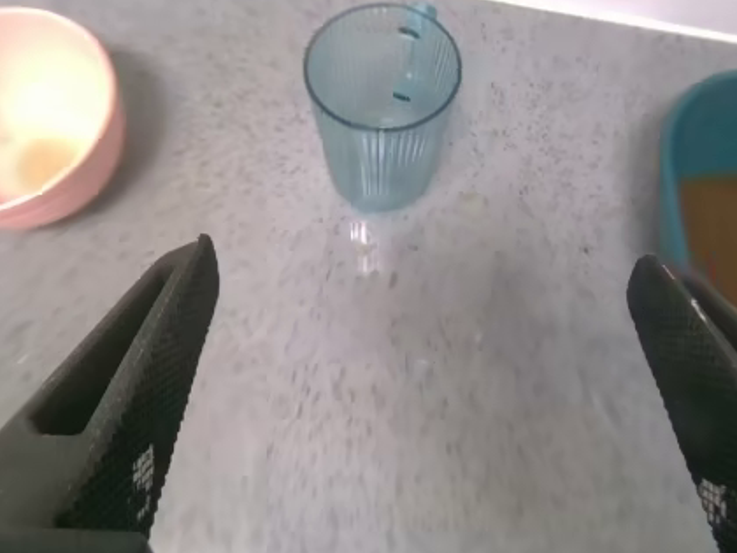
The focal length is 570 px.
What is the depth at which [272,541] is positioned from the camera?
0.322 m

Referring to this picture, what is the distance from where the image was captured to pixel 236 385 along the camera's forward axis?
1.162ft

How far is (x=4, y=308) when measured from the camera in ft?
1.226

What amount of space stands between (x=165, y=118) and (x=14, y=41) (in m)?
0.101

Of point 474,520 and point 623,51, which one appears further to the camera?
point 623,51

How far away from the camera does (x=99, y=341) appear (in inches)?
3.52

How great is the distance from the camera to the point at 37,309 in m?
0.373

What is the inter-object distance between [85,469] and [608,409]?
33.5cm

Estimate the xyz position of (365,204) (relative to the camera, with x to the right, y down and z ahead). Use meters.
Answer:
(-0.002, -0.048, 0.384)

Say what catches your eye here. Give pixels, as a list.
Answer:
- tub [681,146]

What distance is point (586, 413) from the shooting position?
0.345 m

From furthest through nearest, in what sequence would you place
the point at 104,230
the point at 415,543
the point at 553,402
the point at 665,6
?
the point at 665,6, the point at 104,230, the point at 553,402, the point at 415,543

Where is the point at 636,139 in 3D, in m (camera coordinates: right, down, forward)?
(0.195, -0.099, 0.413)

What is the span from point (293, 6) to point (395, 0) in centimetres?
8.1

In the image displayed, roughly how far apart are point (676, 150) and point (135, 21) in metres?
0.406

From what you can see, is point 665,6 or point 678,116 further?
point 665,6

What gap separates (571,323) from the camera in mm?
365

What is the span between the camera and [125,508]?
79 millimetres
